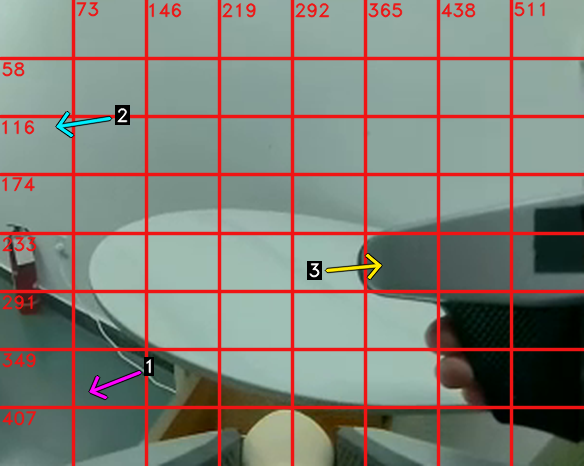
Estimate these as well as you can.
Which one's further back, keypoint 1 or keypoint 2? keypoint 2
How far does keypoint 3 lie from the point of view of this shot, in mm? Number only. 111
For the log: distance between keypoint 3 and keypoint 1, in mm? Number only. 1278
